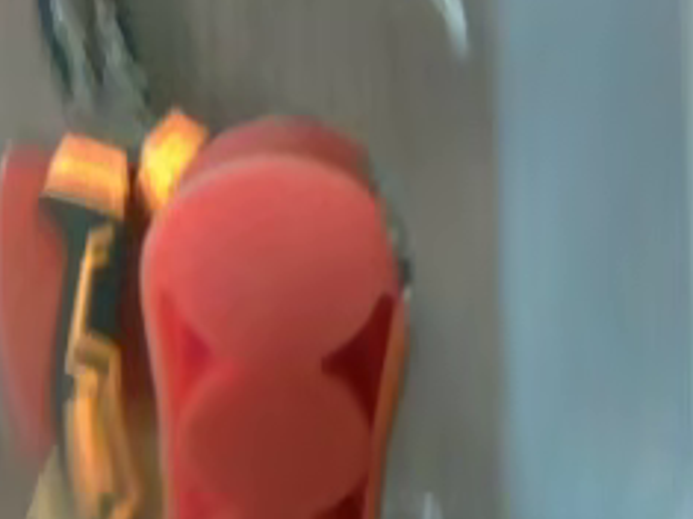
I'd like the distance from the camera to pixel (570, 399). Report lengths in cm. 27.2 centimetres
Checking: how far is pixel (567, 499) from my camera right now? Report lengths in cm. 27.3 centimetres
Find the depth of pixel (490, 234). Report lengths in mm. 265 millimetres
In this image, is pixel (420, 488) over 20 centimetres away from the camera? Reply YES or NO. YES
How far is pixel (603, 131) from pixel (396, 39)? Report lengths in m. 0.063 metres
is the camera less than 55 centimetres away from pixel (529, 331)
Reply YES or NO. YES
